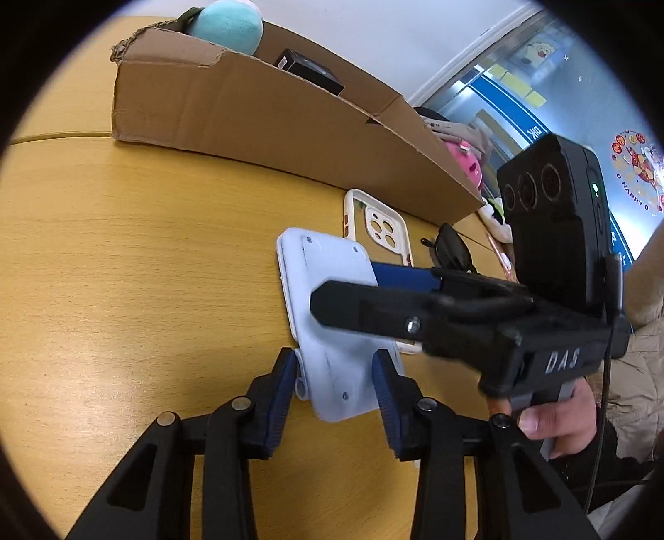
[INFO] the spot at pixel (x=464, y=229) distance from viewpoint (cm): 45
[INFO] distance from camera to the spot at pixel (x=251, y=294) (cm): 13
[INFO] sensor-to-spot at pixel (x=161, y=466) distance (cm): 4
[INFO] the spot at pixel (x=148, y=331) camera distance (cm): 9
[INFO] which nearer the spot at pixel (x=338, y=216) or the spot at pixel (x=196, y=151): spot at pixel (x=196, y=151)
[INFO] sensor-to-spot at pixel (x=386, y=82) distance (cm): 75
[INFO] dist the spot at pixel (x=386, y=82) to the spot at pixel (x=251, y=294) (cm): 106
